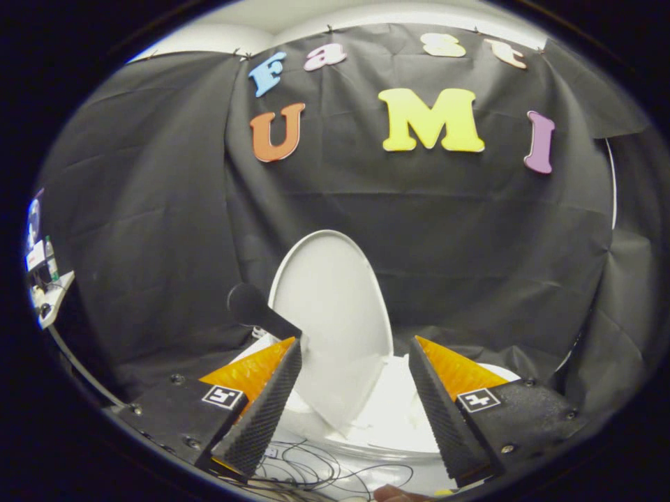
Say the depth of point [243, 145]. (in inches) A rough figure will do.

~40 in.

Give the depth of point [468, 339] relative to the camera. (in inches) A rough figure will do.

~37 in.

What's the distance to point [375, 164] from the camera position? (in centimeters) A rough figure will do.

~85 cm.

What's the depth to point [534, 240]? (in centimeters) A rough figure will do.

~65 cm.

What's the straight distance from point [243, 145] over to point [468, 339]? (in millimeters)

~1692 mm.

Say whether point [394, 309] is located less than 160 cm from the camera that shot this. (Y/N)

Y.

